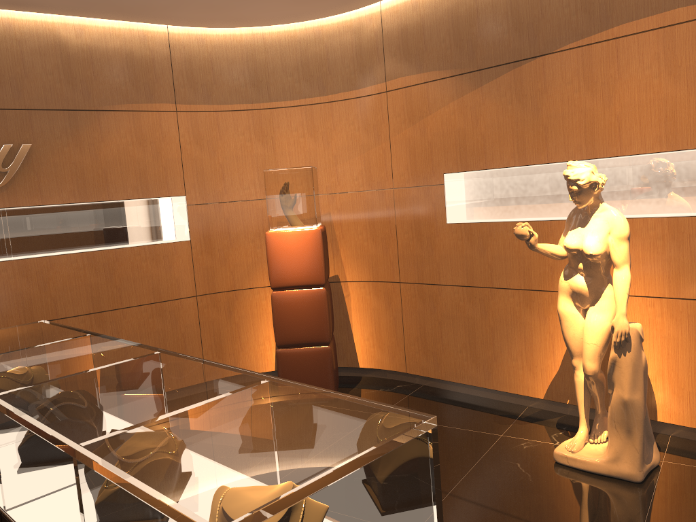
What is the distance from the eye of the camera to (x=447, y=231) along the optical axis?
16.2 feet

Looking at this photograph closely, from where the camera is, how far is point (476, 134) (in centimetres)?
463

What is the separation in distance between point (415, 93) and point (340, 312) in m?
2.12

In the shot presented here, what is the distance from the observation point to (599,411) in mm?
3784

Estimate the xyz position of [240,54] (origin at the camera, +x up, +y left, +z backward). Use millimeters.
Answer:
(1899, 982, -5531)

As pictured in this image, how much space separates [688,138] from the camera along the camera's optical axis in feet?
11.9

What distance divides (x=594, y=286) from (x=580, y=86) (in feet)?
4.63

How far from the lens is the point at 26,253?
15.5ft

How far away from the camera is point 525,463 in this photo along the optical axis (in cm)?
375

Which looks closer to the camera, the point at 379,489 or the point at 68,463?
the point at 379,489

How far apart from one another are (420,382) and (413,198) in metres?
1.65

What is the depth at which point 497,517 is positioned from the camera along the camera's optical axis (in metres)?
3.17

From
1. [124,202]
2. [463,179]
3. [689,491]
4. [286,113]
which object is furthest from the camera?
[286,113]

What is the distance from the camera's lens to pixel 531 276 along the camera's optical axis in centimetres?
447

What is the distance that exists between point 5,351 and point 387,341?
358cm

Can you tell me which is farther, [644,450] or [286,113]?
[286,113]

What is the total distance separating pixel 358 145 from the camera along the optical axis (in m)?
5.44

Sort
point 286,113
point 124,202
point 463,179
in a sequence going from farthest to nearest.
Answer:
1. point 286,113
2. point 124,202
3. point 463,179

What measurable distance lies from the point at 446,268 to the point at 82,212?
303 centimetres

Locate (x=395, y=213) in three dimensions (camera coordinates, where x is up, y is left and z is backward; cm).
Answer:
(42, -42, -529)

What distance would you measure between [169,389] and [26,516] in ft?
1.73

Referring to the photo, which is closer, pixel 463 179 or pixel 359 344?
pixel 463 179

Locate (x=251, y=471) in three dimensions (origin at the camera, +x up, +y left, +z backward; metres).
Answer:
(-0.41, 0.19, -1.18)
